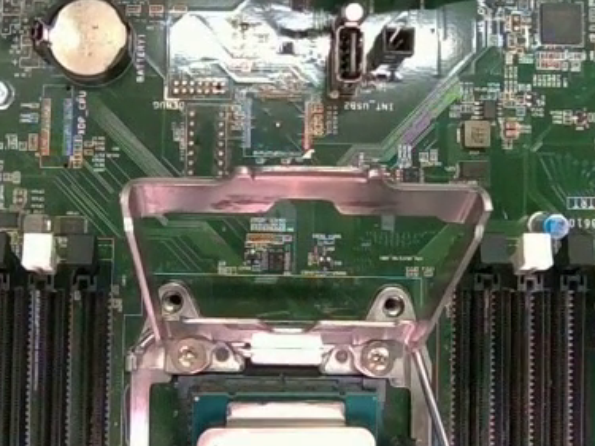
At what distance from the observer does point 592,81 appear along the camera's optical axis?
0.563 ft

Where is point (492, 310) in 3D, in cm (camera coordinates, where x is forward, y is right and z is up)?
(16.3, 4.9, -2.2)

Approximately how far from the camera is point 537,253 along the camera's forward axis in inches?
5.90

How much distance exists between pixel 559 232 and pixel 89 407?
12.6 centimetres

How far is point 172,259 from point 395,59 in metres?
0.077

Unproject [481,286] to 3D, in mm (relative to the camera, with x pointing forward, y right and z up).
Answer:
(157, 44, -15)

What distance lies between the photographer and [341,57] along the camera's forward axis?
0.516 feet

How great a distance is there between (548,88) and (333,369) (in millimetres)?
93

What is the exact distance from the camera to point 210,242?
0.531 feet

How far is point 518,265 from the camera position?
15.2cm

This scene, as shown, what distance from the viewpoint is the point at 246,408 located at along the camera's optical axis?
0.151 metres

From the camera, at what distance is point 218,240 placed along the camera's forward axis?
162 mm

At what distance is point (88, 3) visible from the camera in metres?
0.155

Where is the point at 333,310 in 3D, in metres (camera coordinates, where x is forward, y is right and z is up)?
(0.164, 0.009, -0.022)

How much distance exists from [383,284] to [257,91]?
6.0 cm

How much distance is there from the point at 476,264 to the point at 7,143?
123 mm

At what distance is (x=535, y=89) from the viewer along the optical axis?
0.559 ft
